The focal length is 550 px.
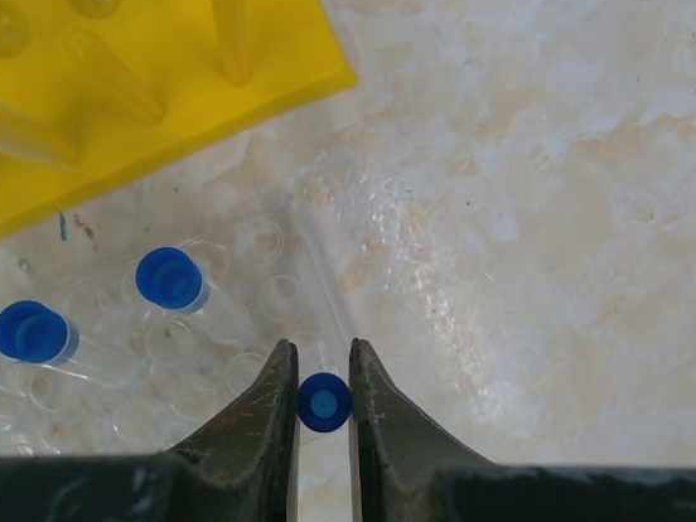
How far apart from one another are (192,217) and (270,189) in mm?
30

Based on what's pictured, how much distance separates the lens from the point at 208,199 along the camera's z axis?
200 millimetres

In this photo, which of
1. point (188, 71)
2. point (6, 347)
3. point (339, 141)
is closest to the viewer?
point (6, 347)

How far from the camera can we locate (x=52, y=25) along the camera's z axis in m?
0.18

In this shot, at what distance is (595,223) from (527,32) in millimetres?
79

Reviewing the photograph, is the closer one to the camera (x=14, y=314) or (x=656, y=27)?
(x=14, y=314)

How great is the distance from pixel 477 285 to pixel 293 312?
72 mm

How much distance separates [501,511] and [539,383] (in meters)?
0.20

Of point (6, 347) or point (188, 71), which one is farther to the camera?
point (188, 71)

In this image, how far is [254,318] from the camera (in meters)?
0.20

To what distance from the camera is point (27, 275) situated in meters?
0.19

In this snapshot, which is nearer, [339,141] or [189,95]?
[189,95]

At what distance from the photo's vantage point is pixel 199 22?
18.3 cm

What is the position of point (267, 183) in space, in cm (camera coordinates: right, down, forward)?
(-3.0, -2.9, 20.2)

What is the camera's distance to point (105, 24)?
0.18 meters

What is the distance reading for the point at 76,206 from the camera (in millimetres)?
195

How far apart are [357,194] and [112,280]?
0.312 ft

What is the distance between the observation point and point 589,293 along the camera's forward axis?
0.22 metres

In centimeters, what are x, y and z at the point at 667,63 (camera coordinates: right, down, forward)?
(12.7, -7.8, 21.8)

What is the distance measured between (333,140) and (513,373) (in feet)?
0.38

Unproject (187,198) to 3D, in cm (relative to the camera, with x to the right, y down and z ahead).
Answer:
(-5.9, -2.3, 19.9)

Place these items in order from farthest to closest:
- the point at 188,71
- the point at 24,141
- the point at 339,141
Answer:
the point at 339,141
the point at 188,71
the point at 24,141

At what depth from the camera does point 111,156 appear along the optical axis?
183 mm
